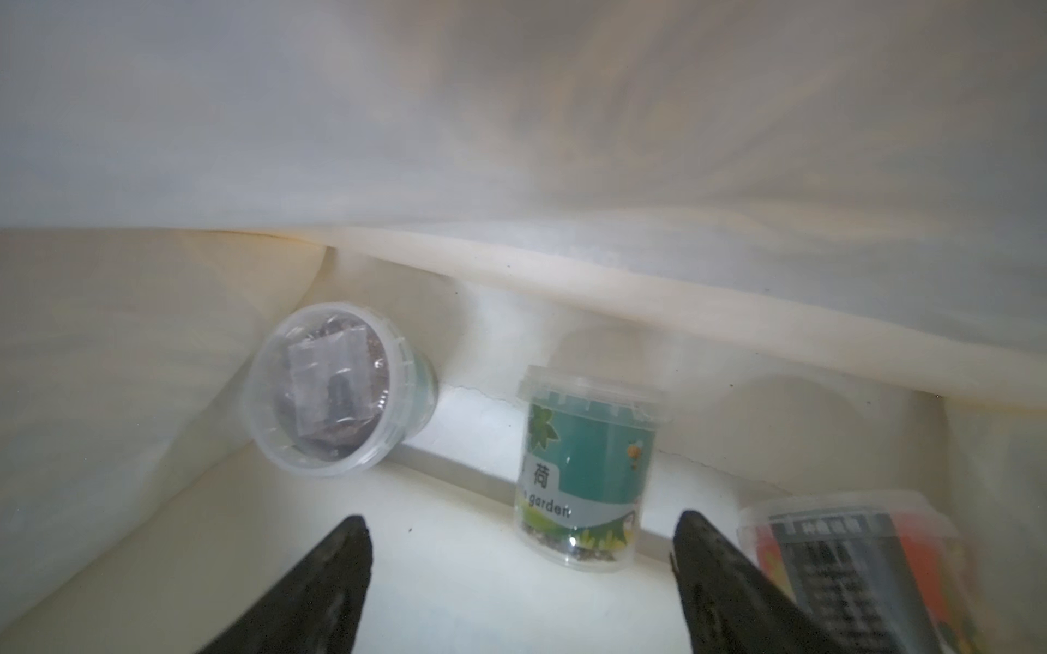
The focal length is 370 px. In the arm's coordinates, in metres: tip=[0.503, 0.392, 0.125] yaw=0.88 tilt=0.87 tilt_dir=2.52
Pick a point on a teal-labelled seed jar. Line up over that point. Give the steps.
Teal-labelled seed jar: pixel (594, 421)
Spot straight below the gripper: (535, 518)
Offset right in the picture ≈ 0.025 m
Offset up in the picture ≈ 0.035 m
Picture right, in the arm's axes = (cos(yaw), sin(yaw)) = (cos(0.88), sin(0.88)) = (0.637, 0.771)
Picture up, in the arm's axes = (-sin(yaw), cos(yaw)) = (-0.771, 0.637)
Move = offset right * picture right + offset up * picture up = 0.025 * (0.637, 0.771) + 0.035 * (-0.771, 0.637) = (-0.011, 0.042) m
New position = tip + move = (0.503, 0.392) + (-0.011, 0.042) = (0.492, 0.434) m
Length of the move = sqrt((-0.011)^2 + 0.042^2) = 0.043 m
Lined up before moving (within 0.02 m)? 0.043 >= 0.02, so no
